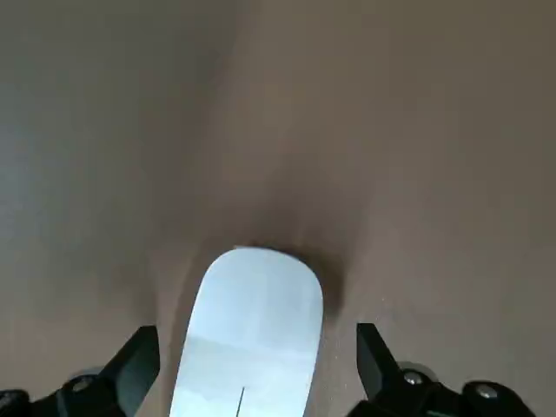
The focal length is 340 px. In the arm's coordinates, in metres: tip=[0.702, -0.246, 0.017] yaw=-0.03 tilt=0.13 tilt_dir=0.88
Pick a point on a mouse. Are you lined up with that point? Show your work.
Mouse: at (252, 340)
Going straight down, the gripper lands at: (260, 327)
Offset right in the image ≈ -0.004 m
Offset up in the image ≈ -0.004 m
Image right, in the arm's axes = (cos(yaw), sin(yaw)) = (cos(-0.03), sin(-0.03)) = (1.000, -0.030)
Image up, in the arm's axes = (-sin(yaw), cos(yaw)) = (0.030, 1.000)
Move = offset right × image right + offset up × image up = -0.004 × (1.000, -0.030) + (-0.004) × (0.030, 1.000) = (-0.004, -0.004) m
Goal = tip + move = (0.702, -0.246) + (-0.004, -0.004) = (0.698, -0.250) m
Length of the move = √((-0.004)² + (-0.004)²) = 0.006 m
Lined up (within 0.02 m)? 0.006 < 0.02, so yes
